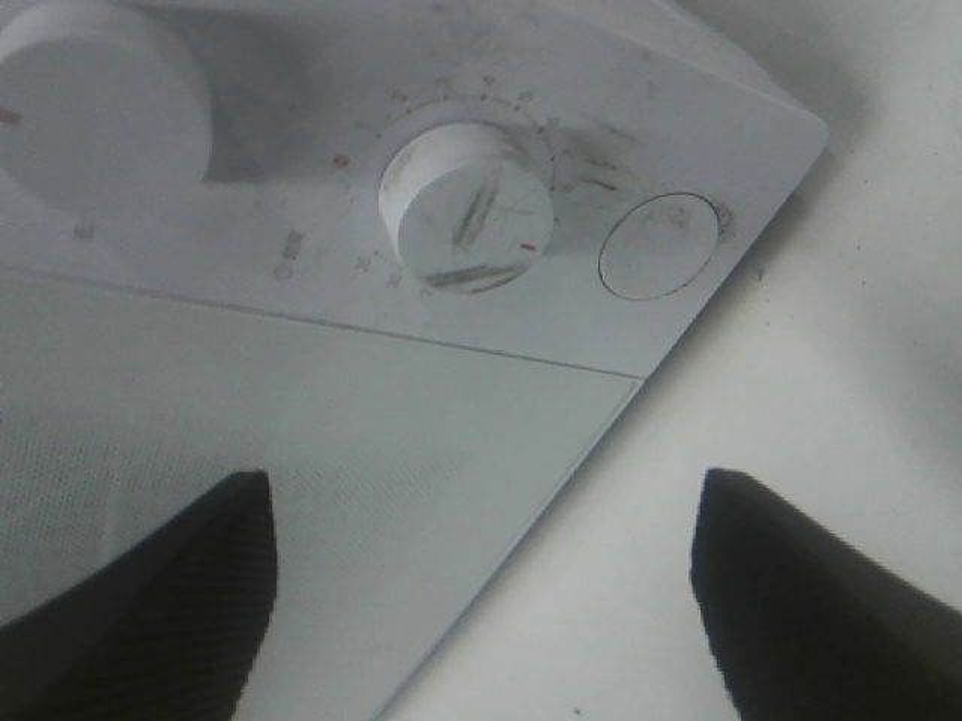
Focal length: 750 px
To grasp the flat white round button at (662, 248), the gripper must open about 3 cm.
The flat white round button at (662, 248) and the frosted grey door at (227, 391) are 12 cm apart.
